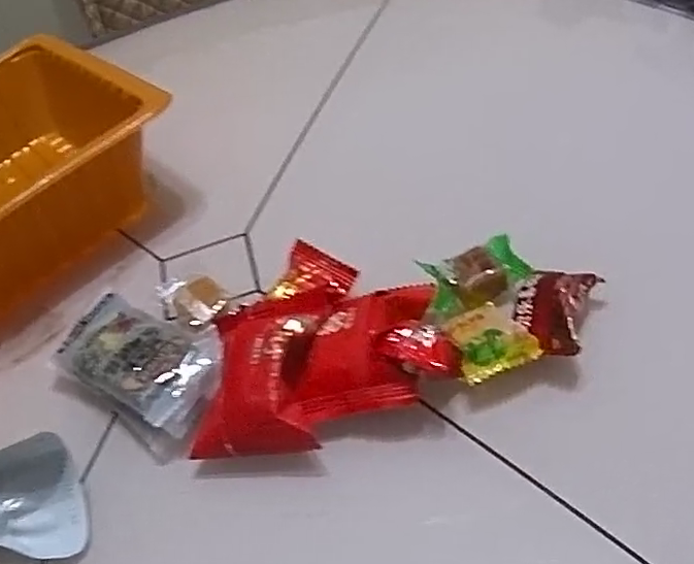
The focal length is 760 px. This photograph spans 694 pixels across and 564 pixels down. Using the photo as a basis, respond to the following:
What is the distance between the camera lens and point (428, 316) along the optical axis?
0.312 m

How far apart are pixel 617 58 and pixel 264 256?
0.866 ft

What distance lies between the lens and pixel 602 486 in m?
0.252

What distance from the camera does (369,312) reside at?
29.2 centimetres

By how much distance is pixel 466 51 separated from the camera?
49.1cm

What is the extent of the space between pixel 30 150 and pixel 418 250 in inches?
12.28

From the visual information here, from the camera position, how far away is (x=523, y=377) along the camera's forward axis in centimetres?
29.3

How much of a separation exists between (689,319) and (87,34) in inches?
55.67

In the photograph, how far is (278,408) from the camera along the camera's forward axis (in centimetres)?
27.1

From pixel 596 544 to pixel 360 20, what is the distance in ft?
1.422

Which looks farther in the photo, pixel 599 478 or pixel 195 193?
pixel 195 193

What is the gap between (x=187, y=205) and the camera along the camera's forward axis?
423mm

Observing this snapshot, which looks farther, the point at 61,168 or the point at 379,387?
the point at 61,168

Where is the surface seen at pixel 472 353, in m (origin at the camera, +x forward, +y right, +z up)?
(0.282, 0.046, -0.026)

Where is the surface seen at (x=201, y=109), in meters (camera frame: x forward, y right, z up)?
(0.501, -0.095, 0.117)

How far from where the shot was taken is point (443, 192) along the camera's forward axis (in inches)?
15.17
